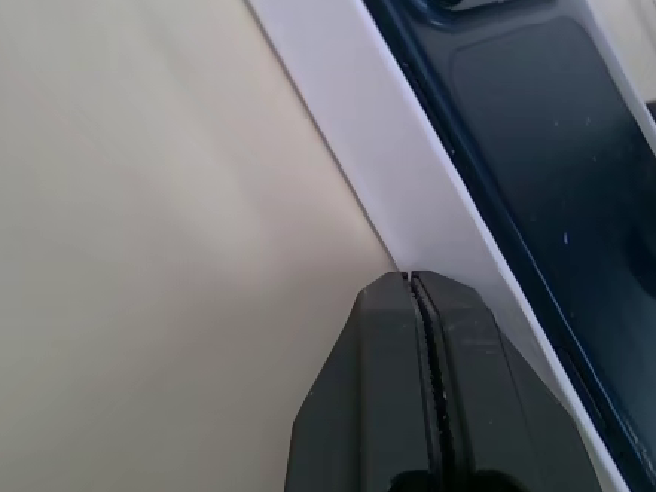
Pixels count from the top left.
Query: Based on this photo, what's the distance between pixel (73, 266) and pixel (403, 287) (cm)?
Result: My estimate is 4.6 centimetres.
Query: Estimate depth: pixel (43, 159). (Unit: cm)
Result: Roughly 8.3 centimetres from the viewpoint.
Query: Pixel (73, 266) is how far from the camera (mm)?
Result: 81 millimetres from the camera.
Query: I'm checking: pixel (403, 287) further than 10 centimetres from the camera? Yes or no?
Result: No
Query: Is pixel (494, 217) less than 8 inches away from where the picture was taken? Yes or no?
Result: Yes
